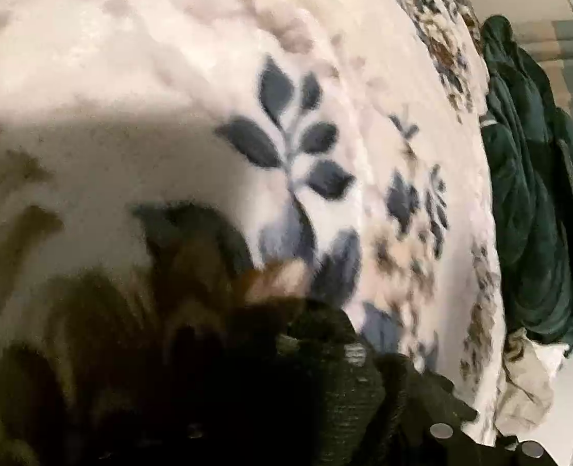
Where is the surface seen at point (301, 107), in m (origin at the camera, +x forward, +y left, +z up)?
(0.124, -0.005, 0.052)

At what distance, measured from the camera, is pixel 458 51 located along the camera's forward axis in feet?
1.185

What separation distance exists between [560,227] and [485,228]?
21.4cm

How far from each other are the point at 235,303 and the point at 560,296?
600 millimetres

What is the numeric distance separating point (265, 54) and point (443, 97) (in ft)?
0.877

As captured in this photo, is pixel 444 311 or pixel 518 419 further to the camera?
pixel 518 419

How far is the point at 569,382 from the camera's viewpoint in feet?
2.076

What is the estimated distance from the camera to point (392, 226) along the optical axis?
6.85 inches

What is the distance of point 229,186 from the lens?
95 mm

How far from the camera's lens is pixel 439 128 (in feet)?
0.870

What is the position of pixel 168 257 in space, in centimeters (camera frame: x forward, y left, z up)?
(7.9, 3.1, -0.6)

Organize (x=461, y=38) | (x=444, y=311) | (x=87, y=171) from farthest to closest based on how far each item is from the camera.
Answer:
(x=461, y=38) → (x=444, y=311) → (x=87, y=171)

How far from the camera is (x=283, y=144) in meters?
0.115

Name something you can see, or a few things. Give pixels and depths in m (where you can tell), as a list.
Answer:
- dark garment (336,400)
- floral blanket (218,90): 0.094 m
- crumpled dark green quilted cover (537,204): 0.418 m

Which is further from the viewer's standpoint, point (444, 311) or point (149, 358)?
point (444, 311)

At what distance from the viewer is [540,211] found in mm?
414

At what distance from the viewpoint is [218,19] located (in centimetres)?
9.4

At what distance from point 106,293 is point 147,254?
0.048 feet
